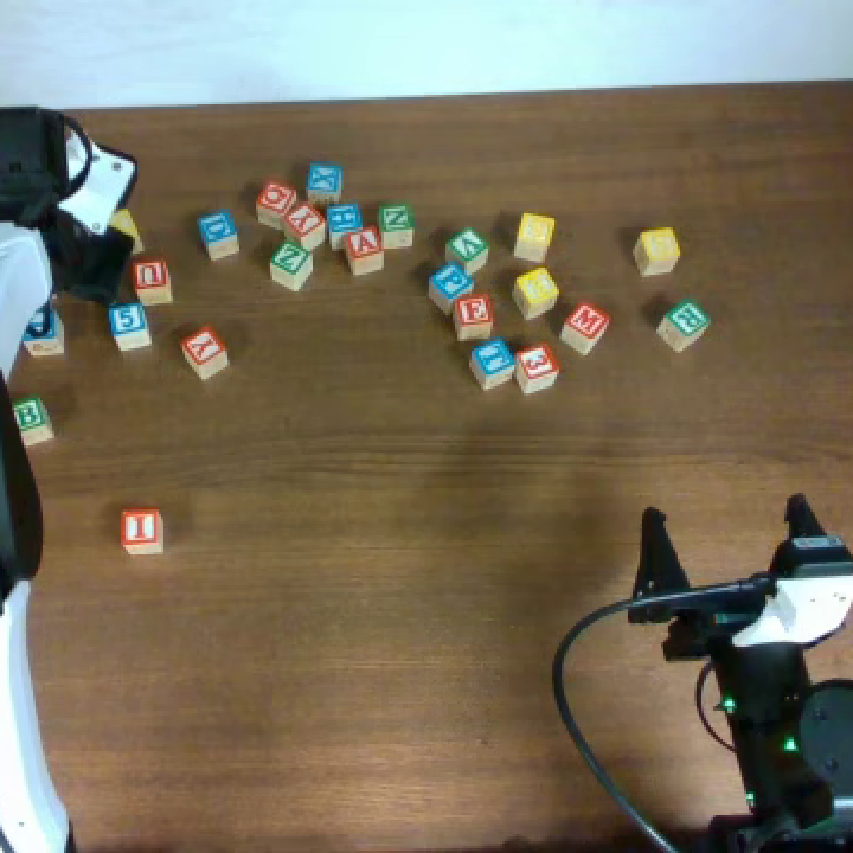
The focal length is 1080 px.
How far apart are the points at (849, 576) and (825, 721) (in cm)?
14.9
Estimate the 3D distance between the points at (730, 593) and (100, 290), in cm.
56.1
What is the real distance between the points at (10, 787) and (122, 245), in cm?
46.4
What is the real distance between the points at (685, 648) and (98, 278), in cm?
55.8
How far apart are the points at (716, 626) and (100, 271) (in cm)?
57.0
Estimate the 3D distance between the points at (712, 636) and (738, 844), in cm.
12.7
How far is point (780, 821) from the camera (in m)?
0.64
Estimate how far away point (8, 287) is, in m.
0.68
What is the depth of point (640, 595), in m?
0.75
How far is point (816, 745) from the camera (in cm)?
59.8
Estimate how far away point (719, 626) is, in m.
0.69
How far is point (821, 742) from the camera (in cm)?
59.9
